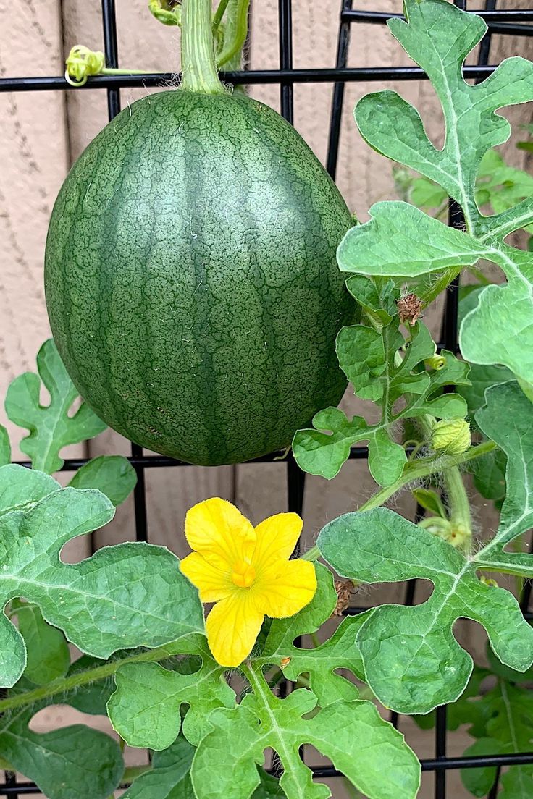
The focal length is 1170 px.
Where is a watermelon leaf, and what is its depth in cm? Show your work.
Location: (210, 689)
Opposite edges: (112, 720), (361, 622)
Size in the image = √((361 - 112)² + (720 - 622)²) = 268 px
Actual size ≈ 7.5 cm
Distance = focal length × actual size / size in the image = 1170 × 7.5 / 268 = 32.7 cm
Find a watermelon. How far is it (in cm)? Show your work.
Location: (198, 277)
Opposite edges: (182, 89), (217, 462)
Size in the image = √((217 - 182)² + (462 - 89)²) = 375 px
Actual size ≈ 10.9 cm
Distance = focal length × actual size / size in the image = 1170 × 10.9 / 375 = 34.0 cm
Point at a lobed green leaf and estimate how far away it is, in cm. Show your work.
Location: (52, 414)
Opposite edges: (43, 345), (59, 468)
Size in the image = √((59 - 43)² + (468 - 345)²) = 124 px
Actual size ≈ 4.4 cm
Distance = focal length × actual size / size in the image = 1170 × 4.4 / 124 = 41.5 cm
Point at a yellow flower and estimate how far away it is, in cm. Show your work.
Location: (245, 574)
Opposite edges: (233, 505), (246, 657)
Size in the image = √((246 - 233)² + (657 - 505)²) = 153 px
Actual size ≈ 4.4 cm
Distance = focal length × actual size / size in the image = 1170 × 4.4 / 153 = 33.6 cm
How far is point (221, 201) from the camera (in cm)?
32.9
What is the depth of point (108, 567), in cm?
31.7
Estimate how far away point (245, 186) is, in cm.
33.2
